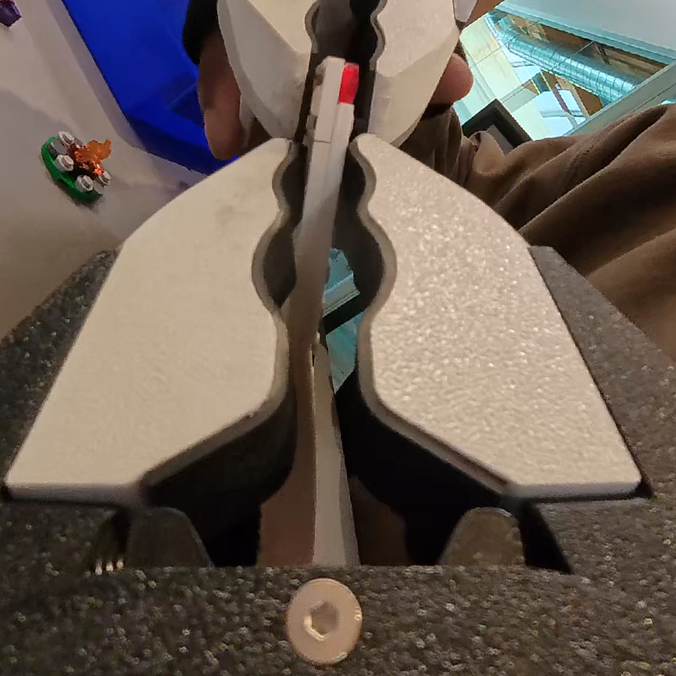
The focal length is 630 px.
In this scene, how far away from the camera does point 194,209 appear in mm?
100

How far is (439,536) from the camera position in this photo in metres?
0.080

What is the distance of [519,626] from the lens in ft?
0.185

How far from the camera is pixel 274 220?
3.87 inches

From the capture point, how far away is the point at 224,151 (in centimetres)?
19.1

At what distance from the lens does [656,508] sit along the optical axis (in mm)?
68

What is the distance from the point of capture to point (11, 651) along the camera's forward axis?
0.054m

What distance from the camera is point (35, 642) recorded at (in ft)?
0.180
